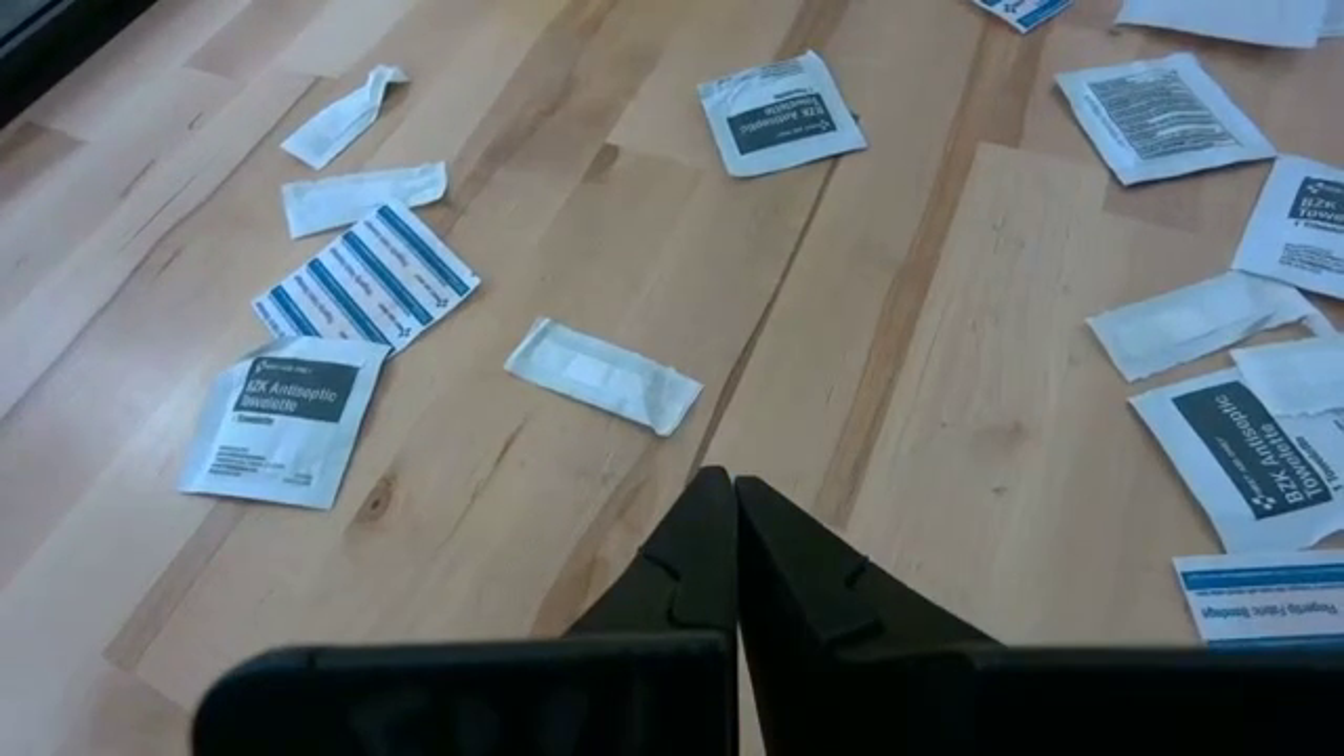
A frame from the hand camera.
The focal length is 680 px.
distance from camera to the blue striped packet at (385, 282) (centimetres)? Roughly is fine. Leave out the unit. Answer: 24
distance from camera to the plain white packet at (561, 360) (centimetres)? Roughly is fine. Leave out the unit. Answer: 21
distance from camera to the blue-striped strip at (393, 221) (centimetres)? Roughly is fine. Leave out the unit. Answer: 25
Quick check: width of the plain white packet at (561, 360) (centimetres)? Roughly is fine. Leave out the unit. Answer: 2
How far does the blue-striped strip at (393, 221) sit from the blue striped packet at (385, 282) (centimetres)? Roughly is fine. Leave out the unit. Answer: 3
